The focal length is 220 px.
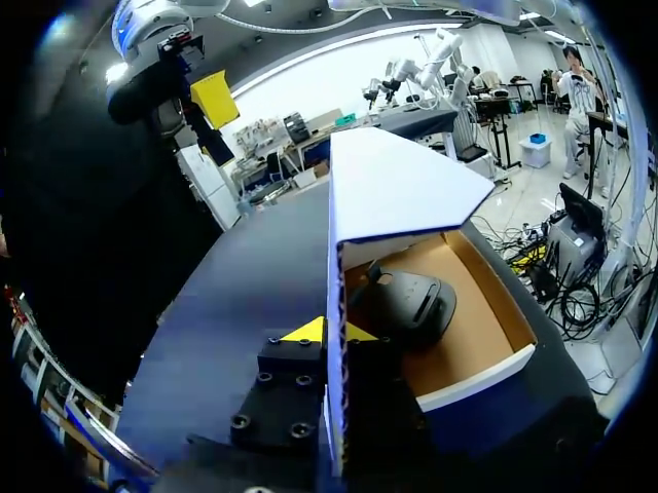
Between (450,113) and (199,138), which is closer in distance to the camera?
(199,138)

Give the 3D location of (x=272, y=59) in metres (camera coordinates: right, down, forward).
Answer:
(-1.188, -3.757, 3.173)

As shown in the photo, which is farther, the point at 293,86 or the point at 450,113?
the point at 293,86

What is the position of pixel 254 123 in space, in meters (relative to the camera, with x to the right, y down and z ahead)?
(-1.733, -2.678, 4.206)

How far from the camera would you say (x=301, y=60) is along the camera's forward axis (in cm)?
339.5

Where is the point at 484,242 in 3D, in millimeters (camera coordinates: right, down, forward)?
(179, 2, 207)

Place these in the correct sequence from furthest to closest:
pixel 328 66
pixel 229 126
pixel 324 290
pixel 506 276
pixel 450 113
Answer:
pixel 229 126
pixel 328 66
pixel 450 113
pixel 324 290
pixel 506 276

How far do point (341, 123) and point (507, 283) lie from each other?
451.9cm

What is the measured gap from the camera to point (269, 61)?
3.204 meters

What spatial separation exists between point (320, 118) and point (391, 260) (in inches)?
184.53

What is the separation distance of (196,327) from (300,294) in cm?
22.6

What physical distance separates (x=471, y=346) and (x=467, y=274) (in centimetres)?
7.9

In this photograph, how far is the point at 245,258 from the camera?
46.9 cm

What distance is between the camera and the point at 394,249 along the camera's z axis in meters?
0.258

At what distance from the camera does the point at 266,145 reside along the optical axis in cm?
446.0

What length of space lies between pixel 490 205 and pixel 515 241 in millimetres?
485

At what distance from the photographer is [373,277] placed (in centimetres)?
21.5

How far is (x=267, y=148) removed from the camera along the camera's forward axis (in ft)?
14.733

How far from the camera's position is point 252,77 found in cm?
346.7

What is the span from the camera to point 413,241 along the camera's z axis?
10.10 inches

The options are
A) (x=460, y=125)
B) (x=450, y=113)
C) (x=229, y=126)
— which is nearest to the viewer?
(x=450, y=113)

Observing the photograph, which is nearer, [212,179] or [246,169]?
[212,179]

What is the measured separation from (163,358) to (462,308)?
0.480 metres
